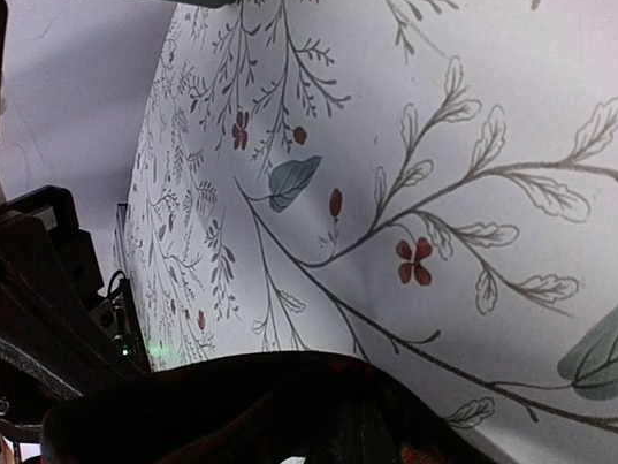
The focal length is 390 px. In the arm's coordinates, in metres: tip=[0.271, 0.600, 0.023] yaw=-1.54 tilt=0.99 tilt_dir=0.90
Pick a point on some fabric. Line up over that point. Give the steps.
Fabric: at (424, 160)
Where the gripper would land: (353, 414)
Error right in the image ≈ 0.020 m
Error up in the image ≈ 0.063 m
Image right, in the arm's axes = (cos(yaw), sin(yaw)) = (cos(-1.54), sin(-1.54)) = (0.031, -1.000)
Image up, in the arm's axes = (-sin(yaw), cos(yaw)) = (1.000, 0.031)
Move = error right * image right + error up * image up = 0.020 * (0.031, -1.000) + 0.063 * (1.000, 0.031) = (0.064, -0.018) m
Target = tip + move = (0.271, 0.600) + (0.064, -0.018) = (0.335, 0.582) m
Distance to move = sqrt(0.064^2 + (-0.018)^2) = 0.066 m
Lined up to begin with (within 0.02 m)? 0.066 >= 0.02, so no
